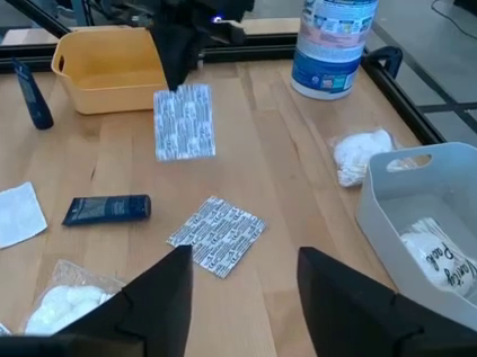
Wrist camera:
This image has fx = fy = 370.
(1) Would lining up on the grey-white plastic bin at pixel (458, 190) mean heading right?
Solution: Yes
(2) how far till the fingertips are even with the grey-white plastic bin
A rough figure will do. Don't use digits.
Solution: Thirteen inches
